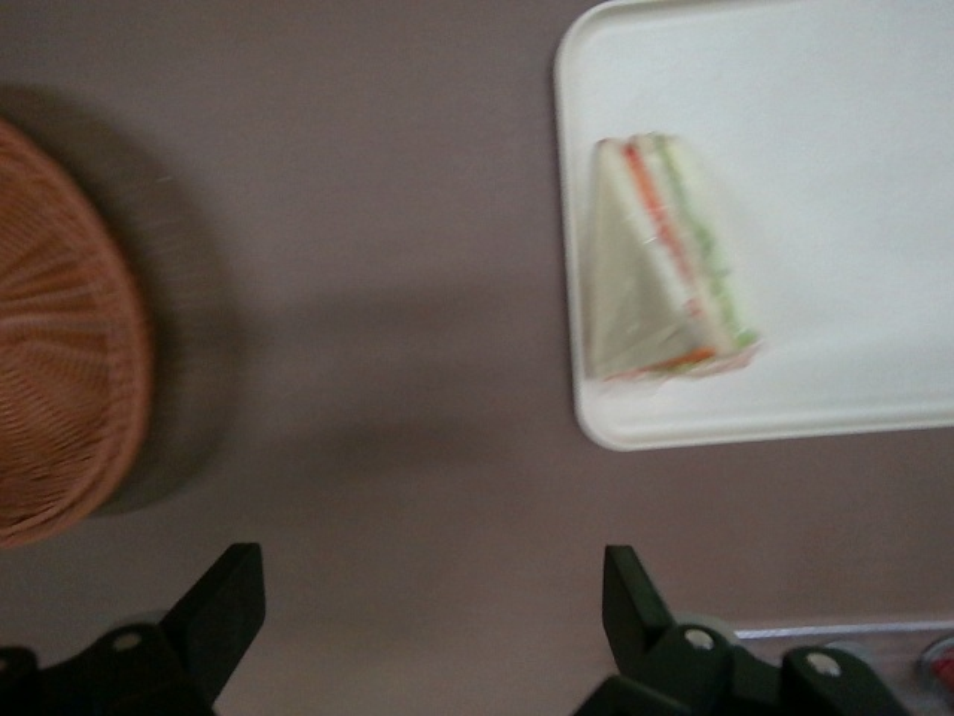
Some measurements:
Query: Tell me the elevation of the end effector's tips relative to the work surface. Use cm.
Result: I'd estimate 22.6 cm.
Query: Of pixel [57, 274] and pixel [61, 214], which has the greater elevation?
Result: It's pixel [61, 214].
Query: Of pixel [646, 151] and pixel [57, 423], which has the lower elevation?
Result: It's pixel [646, 151].
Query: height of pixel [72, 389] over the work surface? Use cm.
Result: It's 1.5 cm up.
